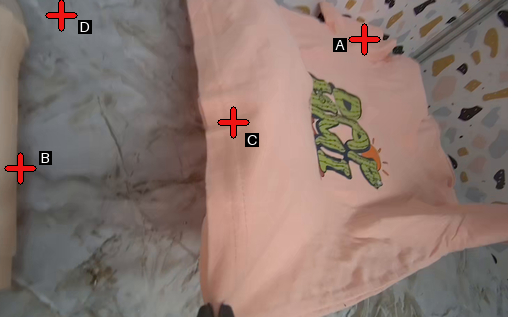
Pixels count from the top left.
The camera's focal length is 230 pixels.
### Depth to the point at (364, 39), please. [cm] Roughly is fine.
63 cm

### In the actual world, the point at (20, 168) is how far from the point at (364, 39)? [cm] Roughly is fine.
69 cm

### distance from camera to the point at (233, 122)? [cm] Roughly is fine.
17 cm

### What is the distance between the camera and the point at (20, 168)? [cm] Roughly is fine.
17 cm

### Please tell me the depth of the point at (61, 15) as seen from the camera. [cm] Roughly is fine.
24 cm

